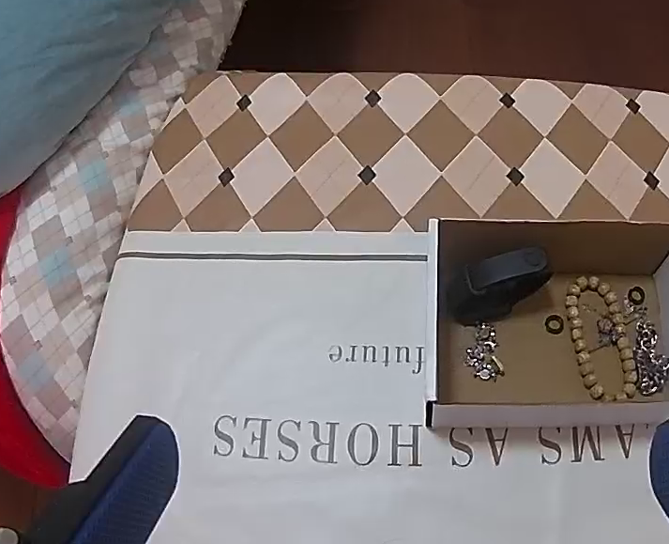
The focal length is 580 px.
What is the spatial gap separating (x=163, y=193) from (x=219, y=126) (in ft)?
0.267

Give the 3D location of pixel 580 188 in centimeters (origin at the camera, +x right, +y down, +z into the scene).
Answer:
(19.7, -6.7, 43.2)

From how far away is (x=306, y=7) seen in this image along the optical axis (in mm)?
1249

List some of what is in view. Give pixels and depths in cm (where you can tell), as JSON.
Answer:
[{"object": "black case", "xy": [501, 277], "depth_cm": 35.2}, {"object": "bead bracelet", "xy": [595, 338]}]

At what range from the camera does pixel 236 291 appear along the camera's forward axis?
43.2cm

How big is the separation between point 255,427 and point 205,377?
2.12 inches

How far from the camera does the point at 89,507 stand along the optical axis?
0.272 feet

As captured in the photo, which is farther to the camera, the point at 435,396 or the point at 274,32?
the point at 274,32

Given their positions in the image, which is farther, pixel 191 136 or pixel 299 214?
pixel 191 136

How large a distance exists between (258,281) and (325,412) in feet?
0.371

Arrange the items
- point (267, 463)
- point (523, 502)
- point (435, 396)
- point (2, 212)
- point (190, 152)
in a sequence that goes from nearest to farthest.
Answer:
point (435, 396) < point (523, 502) < point (267, 463) < point (2, 212) < point (190, 152)

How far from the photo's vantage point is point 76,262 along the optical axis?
1.466ft

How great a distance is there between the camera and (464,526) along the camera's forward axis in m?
0.335

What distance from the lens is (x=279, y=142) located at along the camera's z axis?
19.34 inches

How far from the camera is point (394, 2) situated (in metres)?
1.224

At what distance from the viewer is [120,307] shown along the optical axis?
44.1cm

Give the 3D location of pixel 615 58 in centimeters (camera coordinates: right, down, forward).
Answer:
(60.0, -46.4, 107.8)

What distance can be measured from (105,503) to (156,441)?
0.022m
